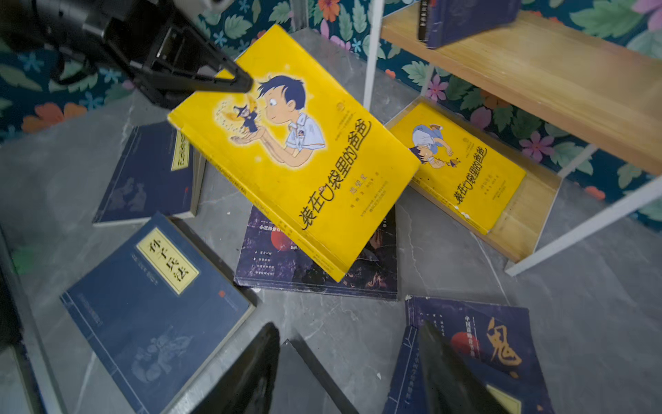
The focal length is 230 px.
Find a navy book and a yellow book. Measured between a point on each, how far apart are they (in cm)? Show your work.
Navy book: pixel (155, 308), depth: about 27.1 cm
Yellow book: pixel (295, 143), depth: about 23.1 cm
Difference across the image: about 24.3 cm
Depth difference = 27.1 - 23.1 = 4.0 cm
Total distance = sqrt(difference across the image^2 + depth difference^2) = sqrt(24.3^2 + 4.0^2) = 24.6 cm
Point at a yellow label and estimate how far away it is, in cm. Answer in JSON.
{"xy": [176, 269], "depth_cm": 29.1}
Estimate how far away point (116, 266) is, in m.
0.291
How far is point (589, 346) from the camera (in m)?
0.297
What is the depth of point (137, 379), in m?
0.240
